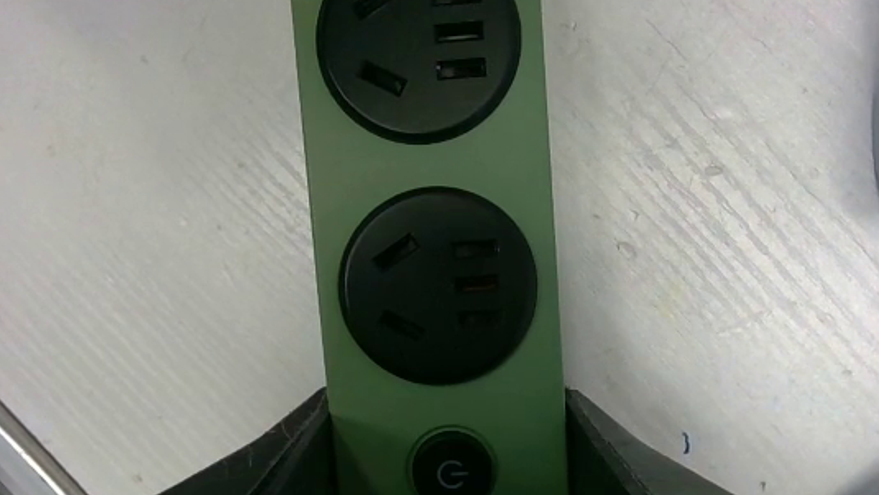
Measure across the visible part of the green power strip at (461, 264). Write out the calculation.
Physical span: about 4.4 cm
Edge pixels: (317, 273), (554, 259)
Span in pixels = sqrt((554 - 317)^2 + (273 - 259)^2) = 237 px
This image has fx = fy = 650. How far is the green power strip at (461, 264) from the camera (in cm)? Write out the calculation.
Depth = focal length * physical span / span in pixels = 650 * 4.4 / 237 = 12.1 cm
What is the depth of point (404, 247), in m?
0.12
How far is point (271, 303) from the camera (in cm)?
16.0
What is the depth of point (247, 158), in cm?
15.7
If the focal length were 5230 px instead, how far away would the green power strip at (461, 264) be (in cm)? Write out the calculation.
Depth = focal length * physical span / span in pixels = 5230 * 4.4 / 237 = 97.1 cm
